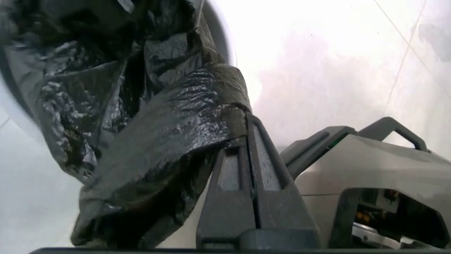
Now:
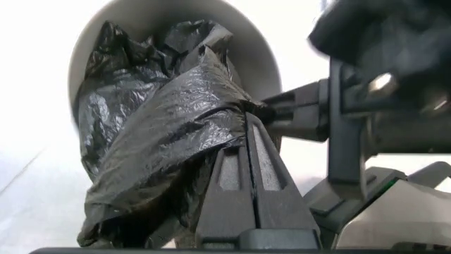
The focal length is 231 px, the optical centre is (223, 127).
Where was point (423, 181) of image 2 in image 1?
[370, 136]
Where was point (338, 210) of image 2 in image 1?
[292, 163]
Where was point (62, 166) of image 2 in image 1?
[23, 148]
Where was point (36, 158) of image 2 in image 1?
out of view
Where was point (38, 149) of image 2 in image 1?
out of view
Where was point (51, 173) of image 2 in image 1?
[11, 157]
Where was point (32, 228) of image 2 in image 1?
out of view
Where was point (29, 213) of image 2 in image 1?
out of view
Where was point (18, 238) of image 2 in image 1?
out of view
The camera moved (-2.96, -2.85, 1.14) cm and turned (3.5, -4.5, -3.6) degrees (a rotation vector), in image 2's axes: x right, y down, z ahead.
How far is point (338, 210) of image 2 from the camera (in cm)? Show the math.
Match in image 1: (292, 163)
Lens distortion: small
With the camera's turn undone = (292, 163) rotated by (-3.5, 4.5, 3.6) degrees = (310, 184)
Disparity in x = 310 − 338 = -28 px
Pixels from centre = 310 − 223 = 87 px
Depth = (focal length × move right − pixels from centre × move ahead) / disparity = (231 × (-2.96) − 87 × 1.14) / (-28) = (-683.76 − 99.18) / (-28) = -782.94 / (-28) = 28.0 cm
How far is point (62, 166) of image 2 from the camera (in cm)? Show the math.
Match in image 1: (23, 148)
Lens distortion: small
With the camera's turn undone = (23, 148) rotated by (-3.5, 4.5, 3.6) degrees = (51, 149)
Disparity in y = 149 − 166 = -17 px
Pixels from centre = 149 − 127 = 22 px
Depth = (focal length × move down − pixels from centre × move ahead) / disparity = (231 × (-2.85) − 22 × 1.14) / (-17) = (-658.35 − 25.08) / (-17) = -683.43 / (-17) = 40.2 cm
